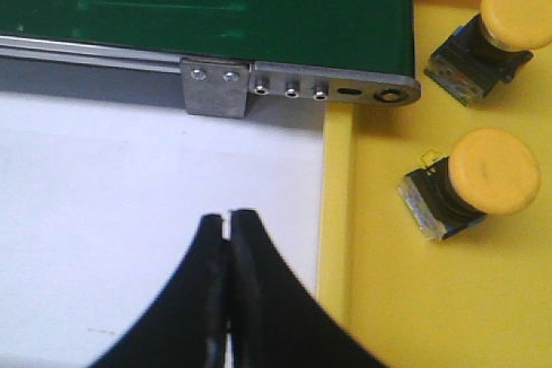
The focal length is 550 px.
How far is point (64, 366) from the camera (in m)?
0.274
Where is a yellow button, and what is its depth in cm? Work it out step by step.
Location: (493, 167)
Edge pixels: (465, 201), (523, 144)
Size in the image = sqrt((523 - 465)^2 + (201 - 144)^2) = 81 px
True size ≈ 3.6 cm
Distance = focal length * true size / size in the image = 550 * 3.6 / 81 = 24.4 cm
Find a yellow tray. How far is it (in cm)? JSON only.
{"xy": [488, 306], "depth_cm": 28.8}
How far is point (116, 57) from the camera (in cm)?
26.4
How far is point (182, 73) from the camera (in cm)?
27.2
